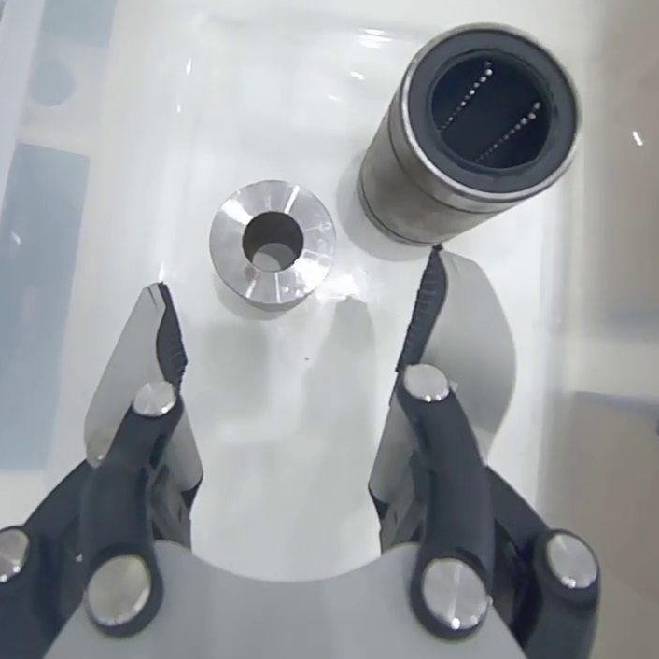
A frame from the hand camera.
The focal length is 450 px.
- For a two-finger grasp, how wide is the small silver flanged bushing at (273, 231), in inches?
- 1.5in
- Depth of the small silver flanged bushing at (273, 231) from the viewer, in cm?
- 13.9cm
